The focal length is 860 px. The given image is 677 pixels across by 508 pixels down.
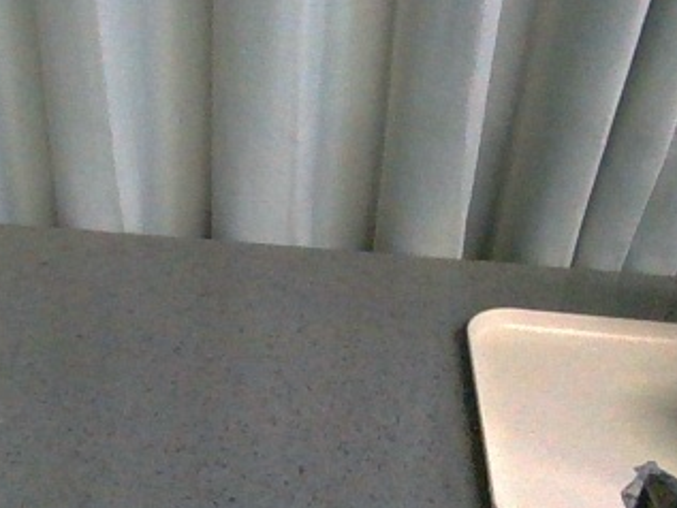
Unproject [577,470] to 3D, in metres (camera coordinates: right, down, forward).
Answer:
(0.129, 0.119, 0.484)

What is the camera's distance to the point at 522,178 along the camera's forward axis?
695 mm

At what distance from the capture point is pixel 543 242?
2.307ft

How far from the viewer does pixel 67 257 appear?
2.190 ft

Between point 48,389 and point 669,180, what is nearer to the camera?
point 48,389

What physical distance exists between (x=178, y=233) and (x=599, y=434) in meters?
0.382

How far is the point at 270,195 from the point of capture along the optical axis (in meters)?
0.687

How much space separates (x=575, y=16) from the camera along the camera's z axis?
61.5cm

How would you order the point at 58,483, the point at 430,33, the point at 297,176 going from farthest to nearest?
the point at 297,176 → the point at 430,33 → the point at 58,483

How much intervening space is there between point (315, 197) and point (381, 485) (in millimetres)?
307

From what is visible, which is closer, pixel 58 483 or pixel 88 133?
pixel 58 483

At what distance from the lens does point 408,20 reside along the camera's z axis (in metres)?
0.627

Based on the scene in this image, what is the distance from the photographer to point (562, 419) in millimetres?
526

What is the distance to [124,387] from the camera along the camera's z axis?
0.515 meters

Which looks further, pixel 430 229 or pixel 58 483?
pixel 430 229

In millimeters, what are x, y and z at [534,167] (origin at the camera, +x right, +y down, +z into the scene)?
(146, -64, 682)

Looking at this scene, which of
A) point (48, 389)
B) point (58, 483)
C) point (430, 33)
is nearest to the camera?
point (58, 483)

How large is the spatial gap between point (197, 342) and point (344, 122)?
22.0 cm

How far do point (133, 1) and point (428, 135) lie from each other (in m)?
0.239

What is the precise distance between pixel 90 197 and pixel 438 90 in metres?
0.288

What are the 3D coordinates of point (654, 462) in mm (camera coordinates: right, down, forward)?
(174, 117, 499)

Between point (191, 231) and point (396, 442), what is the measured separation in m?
0.317

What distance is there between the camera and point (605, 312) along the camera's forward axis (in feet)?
2.150
